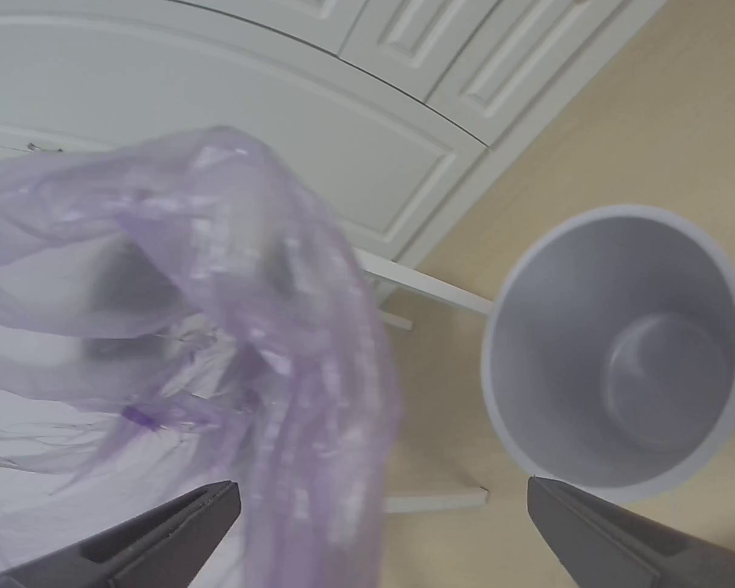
Q1. If I drew a straight line from the point at 345,127 to the point at 633,312, how long would it be (millimetres)? Just the number.
A1. 591

Q2. If I drew a straight line from the point at 521,546 to the point at 401,128, how long would it be (millimetres)? Just the number.
A2. 800

Q3. If I drew a straight line from the point at 449,585 to the point at 515,382, how long would it be (millimetres)? Just the number.
A3. 515

Q4. Estimate the camera's range to the point at 633,312. (Unit: millimetres) Just the number.
A4. 314

Q5. How much more distant from the viewpoint is the point at 433,362 than the point at 449,585 (millimetres)? Just the number.
A5. 289

Q6. Depth comparison between the point at 345,127 and the point at 521,546: which is farther?
A6. point at 345,127

